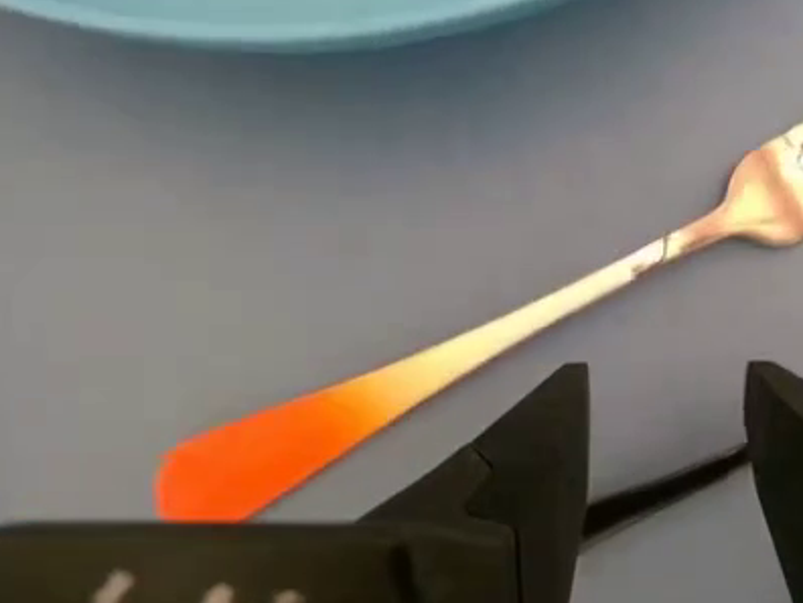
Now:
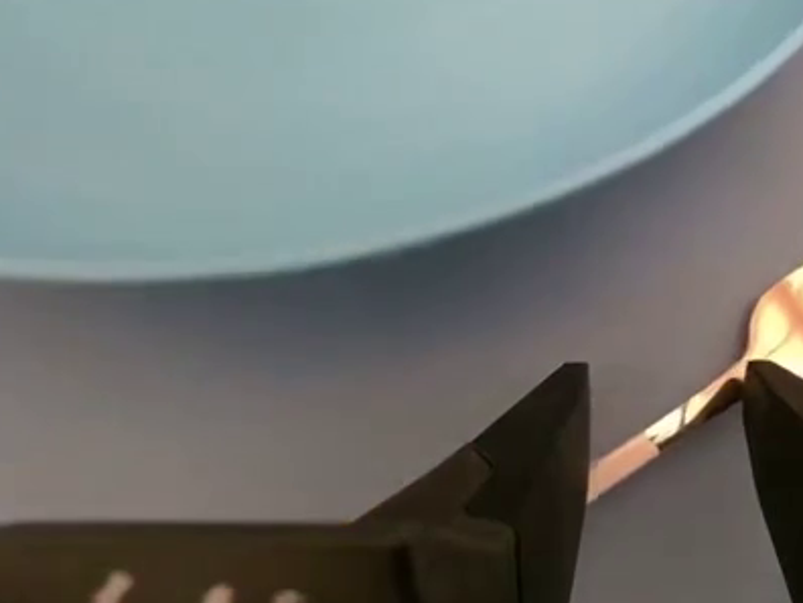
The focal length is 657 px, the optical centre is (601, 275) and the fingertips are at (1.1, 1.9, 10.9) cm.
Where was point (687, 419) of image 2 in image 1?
[668, 253]
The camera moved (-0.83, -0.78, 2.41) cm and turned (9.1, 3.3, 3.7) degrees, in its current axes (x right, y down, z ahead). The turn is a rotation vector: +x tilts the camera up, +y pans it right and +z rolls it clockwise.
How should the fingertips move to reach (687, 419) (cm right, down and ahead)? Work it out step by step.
In image 1: (668, 253)
Lens distortion: small
Corrected for the turn = (668, 253) rotated by (-9.1, -3.3, -3.7) degrees = (632, 355)
Parallax in y = 355 − 419 = -64 px
Pixels from centre = 355 − 275 = 80 px
Depth = (focal length × move down − pixels from centre × move ahead) / parallax = (657 × (-0.78) − 80 × 2.41) / (-64) = (-512.46 − 192.8) / (-64) = -705.26 / (-64) = 11.0 cm
Right of the camera = (x − centre x) × depth / focal length = (687 − 601) × 11.0 / 657 = 1.4 cm
Down from the camera = (y − centre y) × depth / focal length = (419 − 275) × 11.0 / 657 = 2.4 cm
From the fingertips = (right, down, depth) − fingertips = (1.4, 2.4, 11.0) − (1.1, 1.9, 10.9) = (0.3, 0.5, 0.1) cm
Would closing now pinch that exact spot? yes
